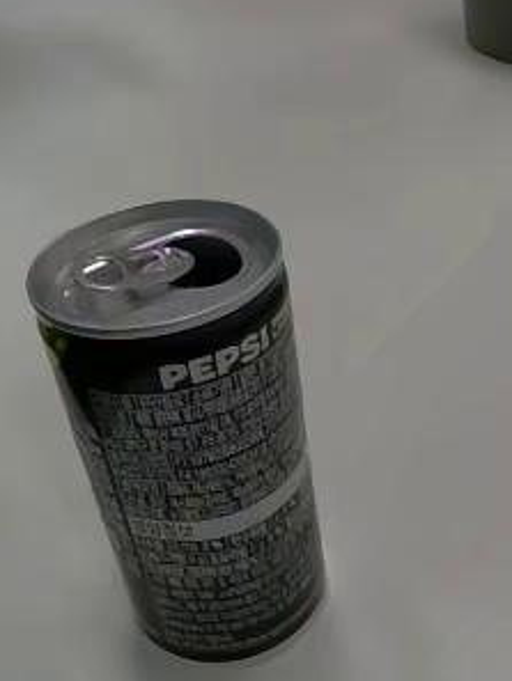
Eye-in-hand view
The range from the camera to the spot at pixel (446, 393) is 11.9 inches.
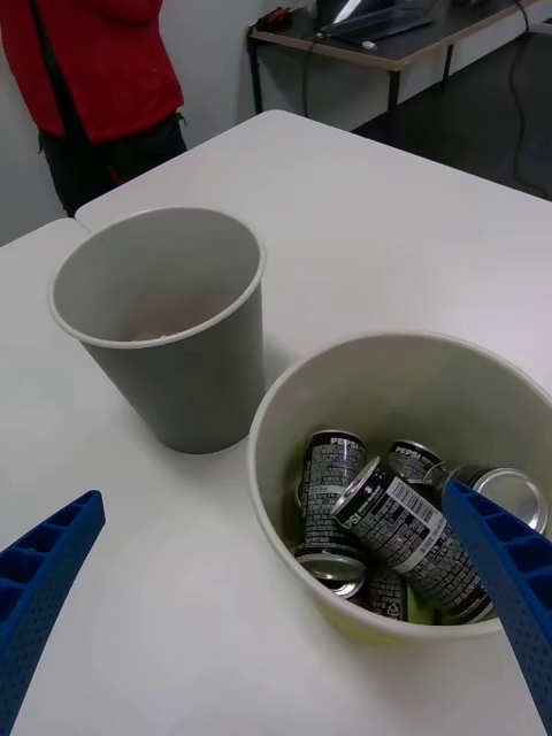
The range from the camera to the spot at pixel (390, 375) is 14.7 inches.
